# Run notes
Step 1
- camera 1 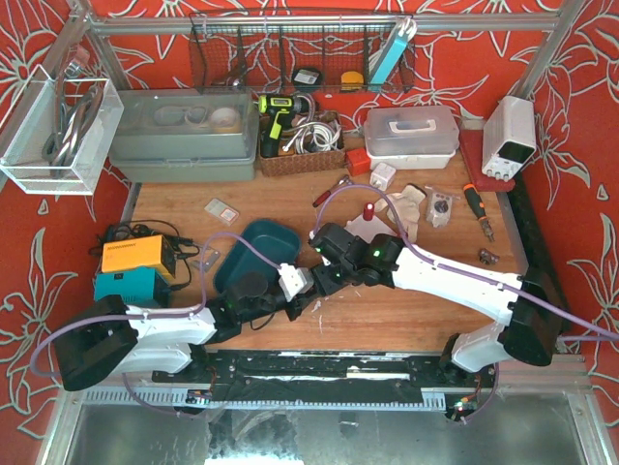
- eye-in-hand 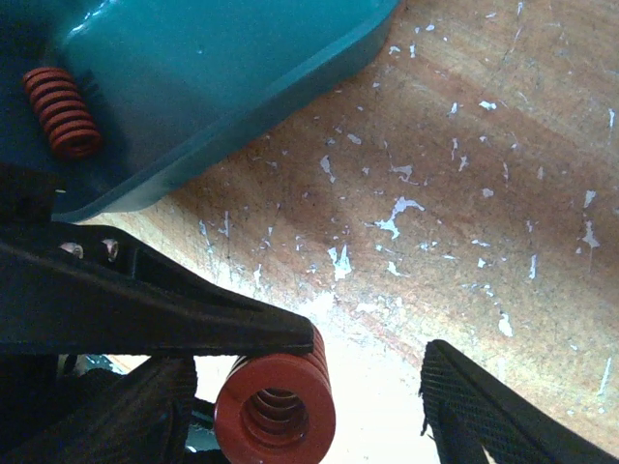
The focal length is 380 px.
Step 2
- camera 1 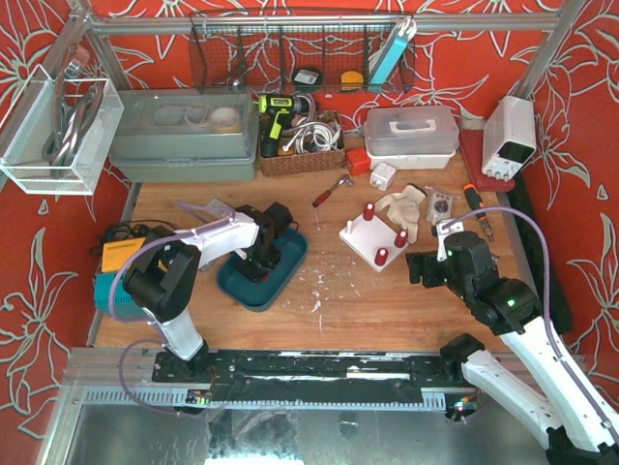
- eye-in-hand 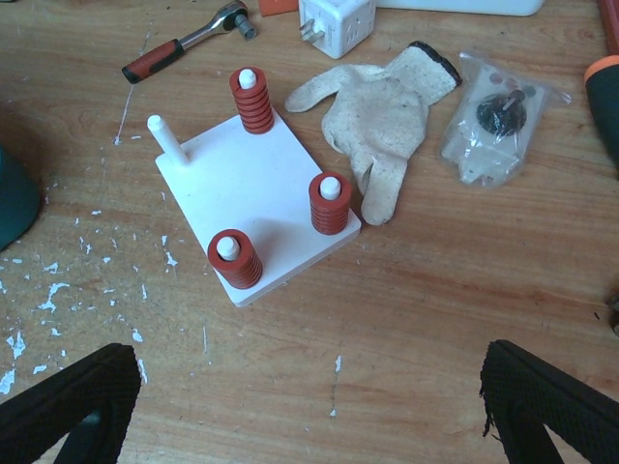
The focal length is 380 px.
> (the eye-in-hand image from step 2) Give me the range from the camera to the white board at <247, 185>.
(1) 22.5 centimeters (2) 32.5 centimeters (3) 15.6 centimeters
2
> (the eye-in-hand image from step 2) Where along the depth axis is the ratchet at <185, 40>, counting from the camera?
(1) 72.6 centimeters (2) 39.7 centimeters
2
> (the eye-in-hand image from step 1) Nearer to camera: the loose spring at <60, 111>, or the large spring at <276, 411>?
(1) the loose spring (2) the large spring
2
